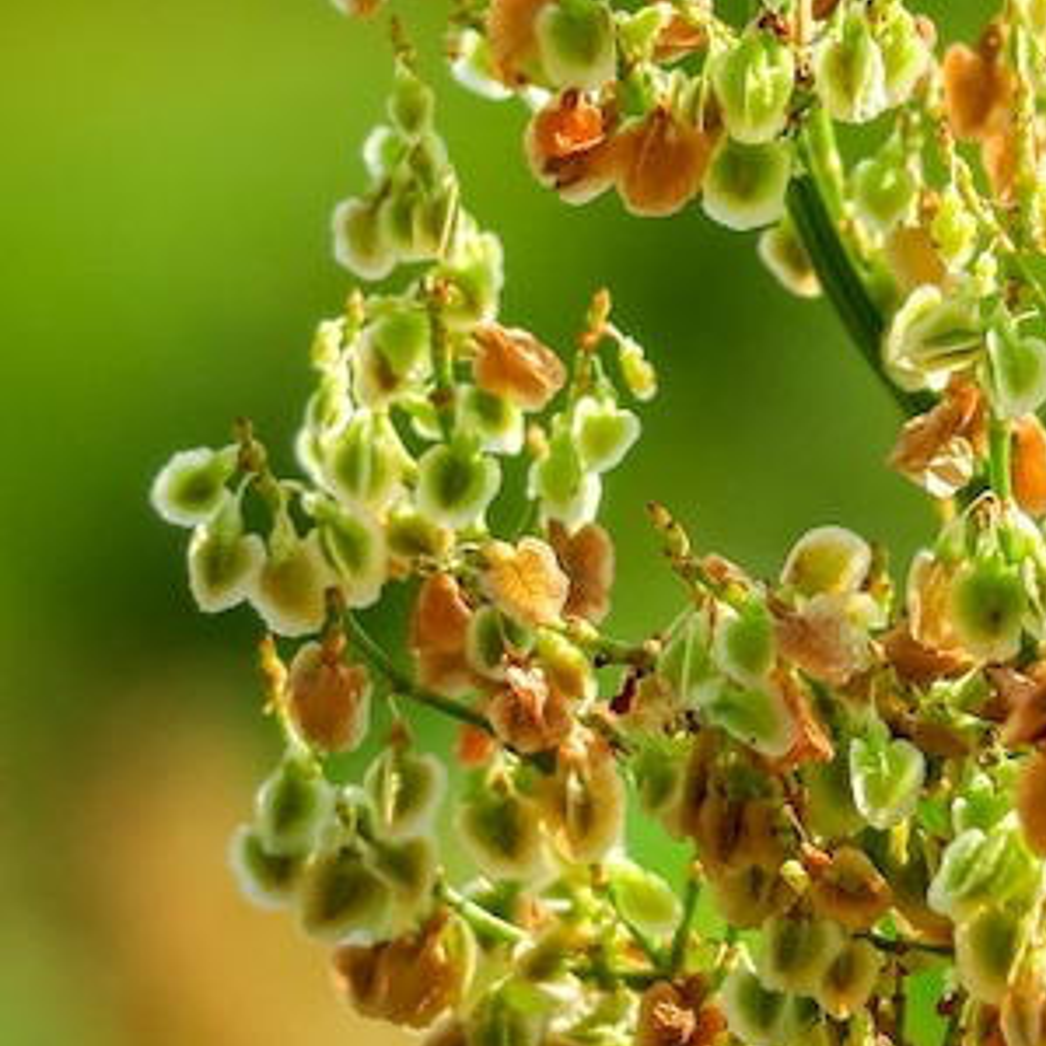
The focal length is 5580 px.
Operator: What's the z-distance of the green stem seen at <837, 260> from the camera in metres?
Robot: about 0.206 m
